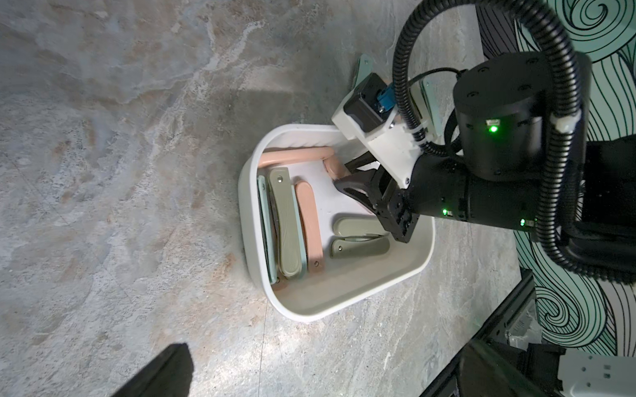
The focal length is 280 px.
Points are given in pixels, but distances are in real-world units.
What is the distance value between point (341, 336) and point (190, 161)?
0.253m

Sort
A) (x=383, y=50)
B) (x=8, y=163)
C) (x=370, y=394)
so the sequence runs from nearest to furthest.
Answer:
1. (x=8, y=163)
2. (x=370, y=394)
3. (x=383, y=50)

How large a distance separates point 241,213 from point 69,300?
13.4 cm

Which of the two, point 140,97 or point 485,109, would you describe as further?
point 140,97

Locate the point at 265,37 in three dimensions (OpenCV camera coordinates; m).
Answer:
(-0.058, -0.168, 0.310)

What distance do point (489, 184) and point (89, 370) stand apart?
1.092ft

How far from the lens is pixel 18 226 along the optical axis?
189mm

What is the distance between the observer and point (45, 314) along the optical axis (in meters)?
0.193

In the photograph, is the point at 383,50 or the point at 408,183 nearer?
the point at 408,183

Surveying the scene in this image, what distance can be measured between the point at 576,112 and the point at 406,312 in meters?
0.329

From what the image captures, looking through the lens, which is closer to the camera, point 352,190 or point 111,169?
point 111,169

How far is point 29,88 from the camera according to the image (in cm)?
19.7

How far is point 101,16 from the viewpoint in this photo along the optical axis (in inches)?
8.83

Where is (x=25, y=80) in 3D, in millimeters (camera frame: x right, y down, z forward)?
(-204, -77, 196)

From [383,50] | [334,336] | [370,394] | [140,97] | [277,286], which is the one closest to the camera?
[140,97]

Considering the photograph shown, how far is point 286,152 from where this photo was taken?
0.964 ft

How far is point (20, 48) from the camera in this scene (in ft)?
0.644

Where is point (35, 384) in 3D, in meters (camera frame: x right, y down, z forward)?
(-0.188, 0.116, 0.188)

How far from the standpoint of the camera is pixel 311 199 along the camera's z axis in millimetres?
313

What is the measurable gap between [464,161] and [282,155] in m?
0.173

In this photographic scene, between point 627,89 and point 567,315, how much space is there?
488 millimetres

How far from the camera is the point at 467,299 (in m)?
0.512

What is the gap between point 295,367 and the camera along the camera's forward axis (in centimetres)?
29.9
